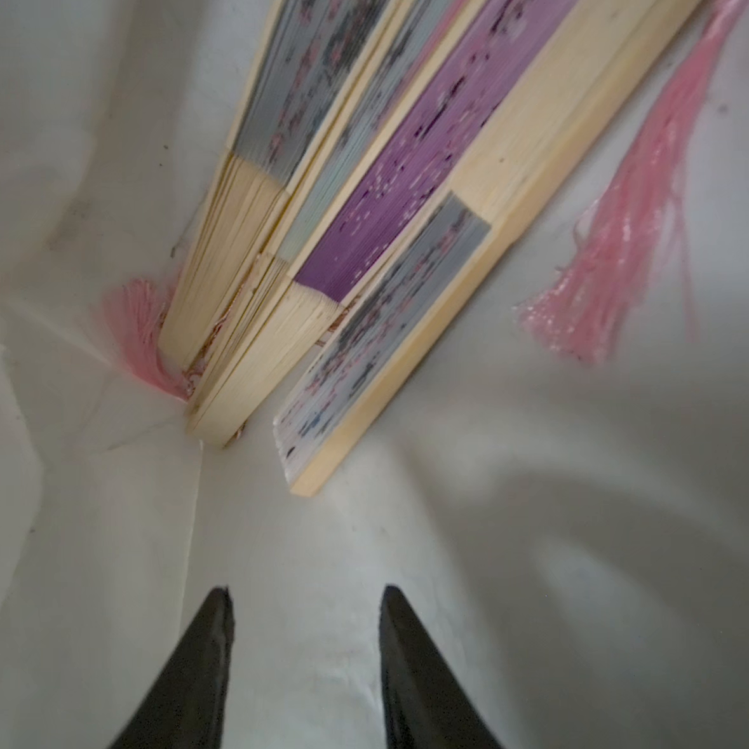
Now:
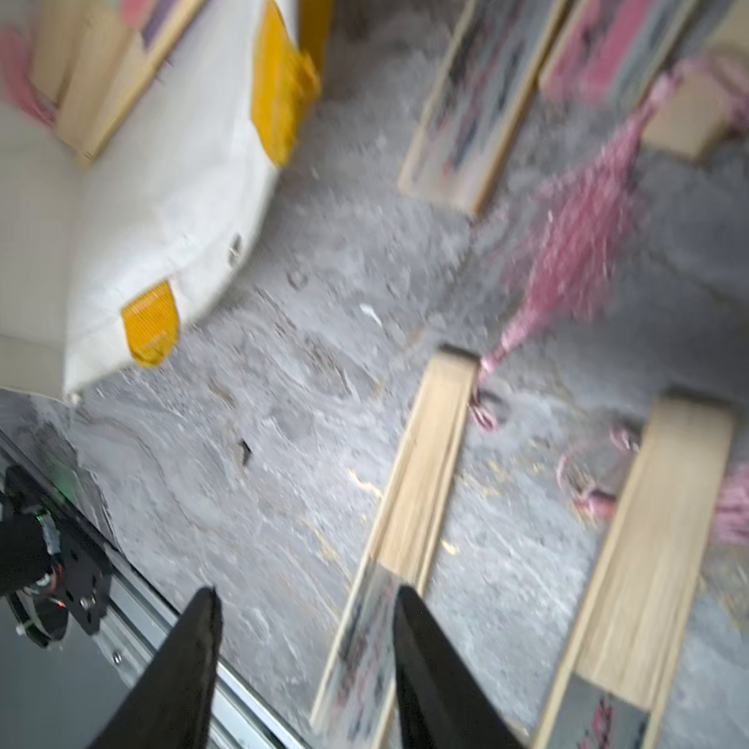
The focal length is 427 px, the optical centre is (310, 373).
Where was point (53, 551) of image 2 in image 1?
out of view
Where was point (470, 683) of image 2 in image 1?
on the gripper
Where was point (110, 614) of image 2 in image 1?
out of view
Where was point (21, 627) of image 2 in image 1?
out of view
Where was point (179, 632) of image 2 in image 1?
on the gripper
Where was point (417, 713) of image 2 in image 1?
on the gripper
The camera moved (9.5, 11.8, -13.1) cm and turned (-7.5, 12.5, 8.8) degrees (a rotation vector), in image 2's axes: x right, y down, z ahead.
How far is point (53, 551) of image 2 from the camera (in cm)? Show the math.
Match in image 1: out of view, so can't triangulate
Depth ≈ 39.2 cm
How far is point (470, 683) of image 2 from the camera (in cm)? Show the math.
Match in image 1: it moves with the camera, so can't triangulate
Depth ≈ 6.8 cm
